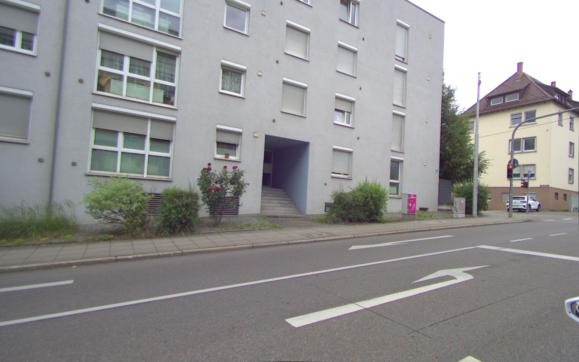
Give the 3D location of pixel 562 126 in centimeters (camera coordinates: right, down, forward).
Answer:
(3022, -609, 3317)

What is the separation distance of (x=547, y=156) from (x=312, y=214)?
3080 centimetres

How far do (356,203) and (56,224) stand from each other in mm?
10680

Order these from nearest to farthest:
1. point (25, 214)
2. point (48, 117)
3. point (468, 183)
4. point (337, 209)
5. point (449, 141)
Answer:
point (25, 214)
point (48, 117)
point (337, 209)
point (468, 183)
point (449, 141)

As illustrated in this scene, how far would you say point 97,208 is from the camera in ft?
27.9

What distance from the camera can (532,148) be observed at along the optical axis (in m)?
32.1

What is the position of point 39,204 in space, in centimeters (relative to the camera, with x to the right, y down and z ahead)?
(-814, 66, 960)

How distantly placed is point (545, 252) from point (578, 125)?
41326 mm

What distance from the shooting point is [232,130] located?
42.8ft

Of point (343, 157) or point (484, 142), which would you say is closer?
point (343, 157)

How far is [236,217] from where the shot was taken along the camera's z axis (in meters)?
12.5

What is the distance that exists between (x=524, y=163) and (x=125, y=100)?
38522mm

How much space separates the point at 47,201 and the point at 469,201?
2053cm

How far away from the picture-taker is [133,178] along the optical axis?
36.1 ft

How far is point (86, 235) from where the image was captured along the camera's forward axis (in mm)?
8270

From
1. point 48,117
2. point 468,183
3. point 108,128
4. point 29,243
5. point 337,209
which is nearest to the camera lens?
point 29,243

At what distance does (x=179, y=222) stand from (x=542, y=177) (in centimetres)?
3705

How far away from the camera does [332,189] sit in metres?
13.2

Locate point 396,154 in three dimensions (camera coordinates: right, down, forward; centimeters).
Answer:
(650, -172, 1838)

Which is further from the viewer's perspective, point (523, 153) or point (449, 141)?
point (523, 153)

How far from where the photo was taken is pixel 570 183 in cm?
3433

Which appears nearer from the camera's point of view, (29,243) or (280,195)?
(29,243)

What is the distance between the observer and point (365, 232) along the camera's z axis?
1051 cm
